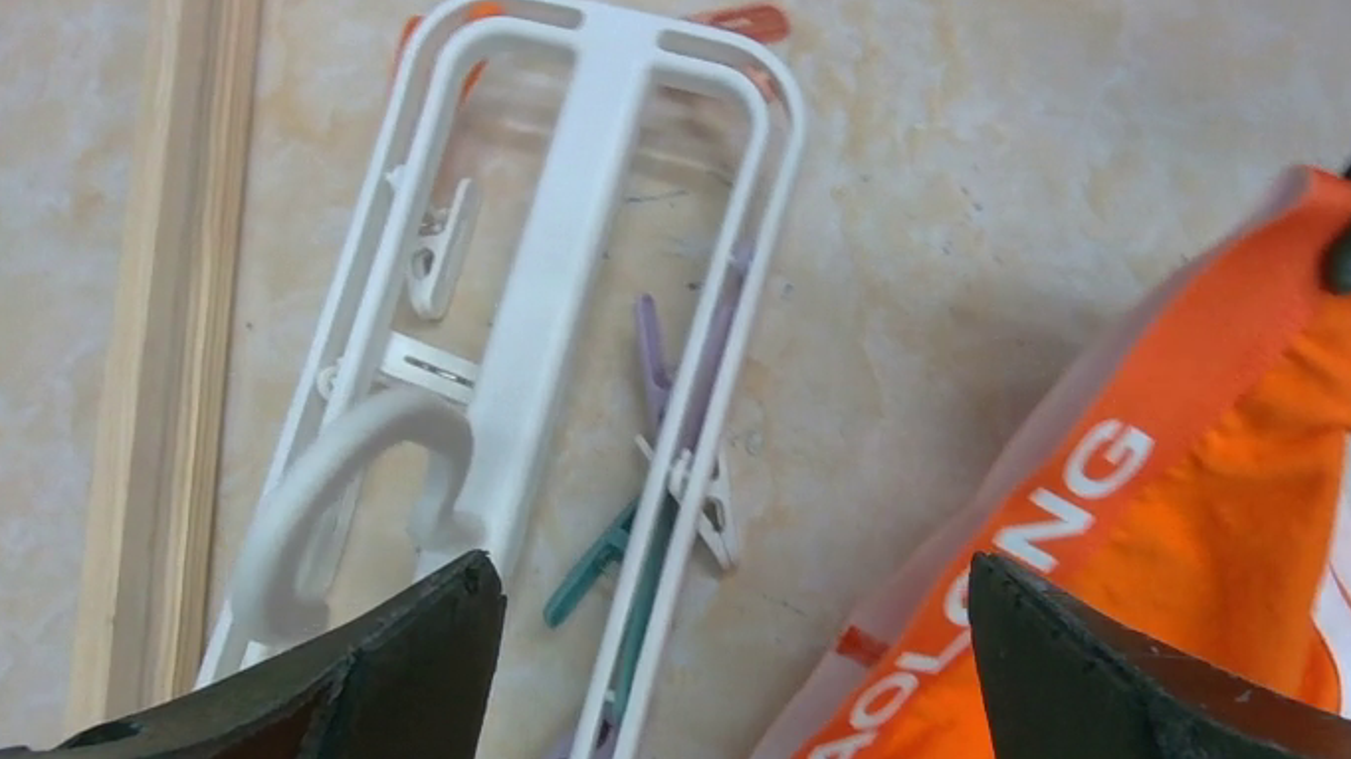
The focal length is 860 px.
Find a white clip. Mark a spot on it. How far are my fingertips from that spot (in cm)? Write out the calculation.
Where the fingertips would meet: at (733, 577), depth: about 14.9 cm
White clip: at (448, 226), depth: about 30.6 cm
Forward = object depth - fingertip depth = 30.6 - 14.9 = 15.7 cm
Right of the fingertips: about -10.2 cm
Down from the fingertips: about -10.5 cm
Total distance = sqrt(forward^2 + right^2 + down^2) = sqrt(15.7^2 + (-10.2)^2 + (-10.5)^2) = 21.5 cm
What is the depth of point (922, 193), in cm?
31.8
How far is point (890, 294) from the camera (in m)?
0.310
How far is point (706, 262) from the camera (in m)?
0.315
